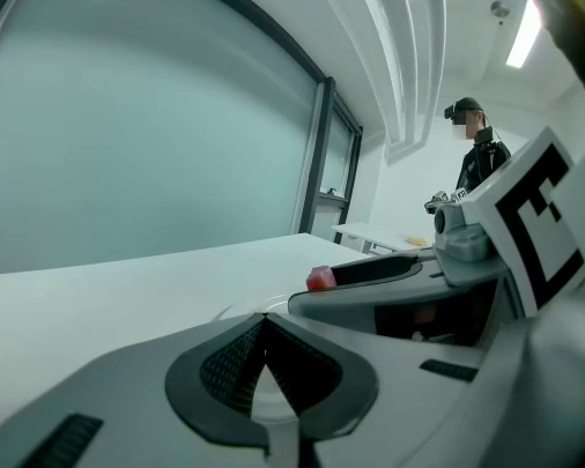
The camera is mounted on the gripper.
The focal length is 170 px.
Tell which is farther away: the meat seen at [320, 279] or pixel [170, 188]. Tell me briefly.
It's pixel [170, 188].
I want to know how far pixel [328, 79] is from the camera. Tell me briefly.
Estimated at 0.979 m.
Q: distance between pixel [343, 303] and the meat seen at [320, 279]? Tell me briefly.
Around 0.035 m, point to point.
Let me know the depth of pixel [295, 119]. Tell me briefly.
0.953 m.
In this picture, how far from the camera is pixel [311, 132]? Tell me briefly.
About 1.094 m from the camera.
